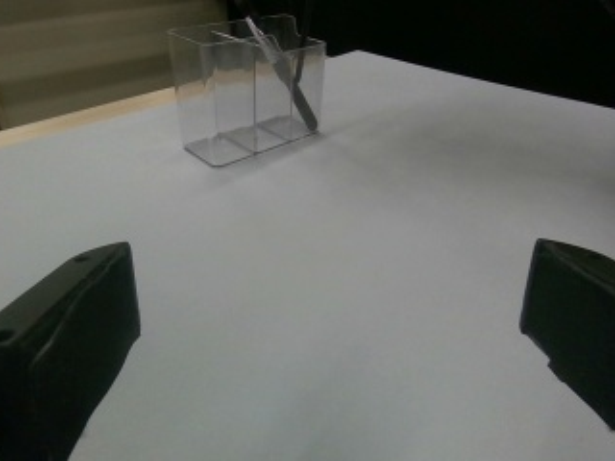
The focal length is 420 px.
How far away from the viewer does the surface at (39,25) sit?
Approx. 123.8 cm.
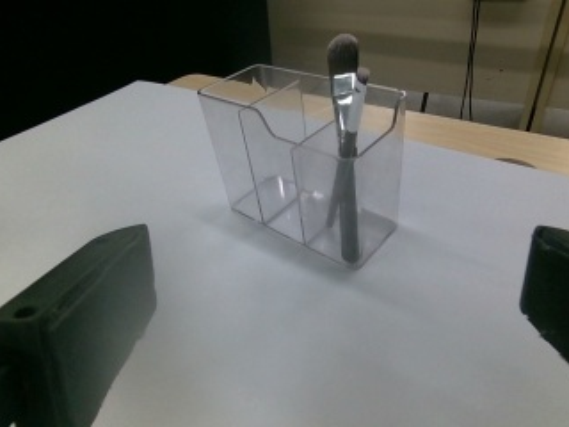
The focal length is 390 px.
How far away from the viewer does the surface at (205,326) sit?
Approx. 23.5 cm.
